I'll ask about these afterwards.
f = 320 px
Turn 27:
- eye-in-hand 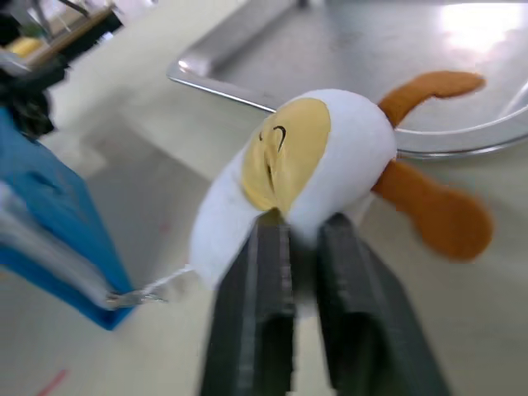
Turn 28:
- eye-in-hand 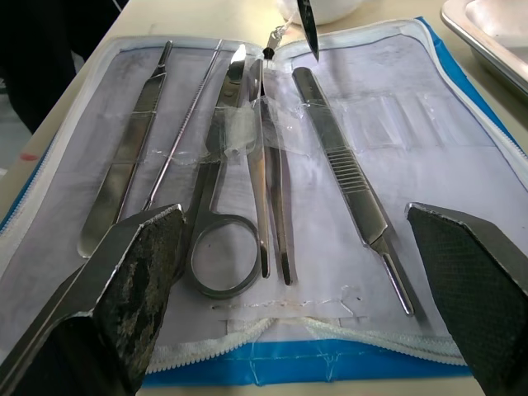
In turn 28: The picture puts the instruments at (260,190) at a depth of 10.8 cm.
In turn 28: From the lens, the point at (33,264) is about 9.0 cm away.
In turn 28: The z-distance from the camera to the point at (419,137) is 11.9 cm.
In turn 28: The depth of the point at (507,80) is 14.0 cm.
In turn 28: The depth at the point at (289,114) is 13.1 cm.
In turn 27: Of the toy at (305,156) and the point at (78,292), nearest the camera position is the toy at (305,156).
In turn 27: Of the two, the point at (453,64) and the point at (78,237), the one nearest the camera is the point at (78,237).
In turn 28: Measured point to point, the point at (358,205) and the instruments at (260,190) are 3.2 cm apart.
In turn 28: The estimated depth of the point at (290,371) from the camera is 7.6 cm.
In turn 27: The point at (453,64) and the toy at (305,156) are 14.0 cm apart.
